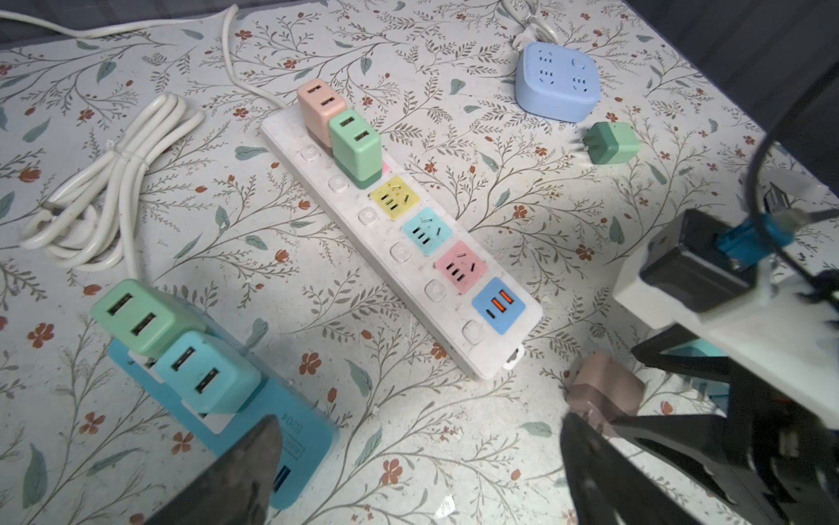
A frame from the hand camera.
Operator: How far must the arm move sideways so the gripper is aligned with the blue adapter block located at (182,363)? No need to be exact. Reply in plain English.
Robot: Roughly 13 cm to the left for the blue adapter block located at (182,363).
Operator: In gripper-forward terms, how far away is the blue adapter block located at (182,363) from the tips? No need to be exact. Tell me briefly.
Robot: 6 cm from the fingertips.
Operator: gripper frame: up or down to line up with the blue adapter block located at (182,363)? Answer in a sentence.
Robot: To aim directly at the blue adapter block located at (182,363), the end effector must shift, in its own frame, down.
